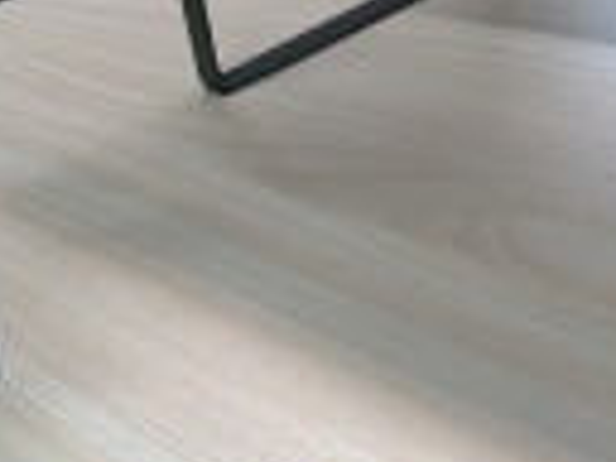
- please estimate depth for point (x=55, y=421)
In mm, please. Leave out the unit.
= 276
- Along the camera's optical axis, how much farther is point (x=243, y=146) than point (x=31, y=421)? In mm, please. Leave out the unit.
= 111
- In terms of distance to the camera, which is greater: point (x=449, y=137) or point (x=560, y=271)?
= point (x=449, y=137)
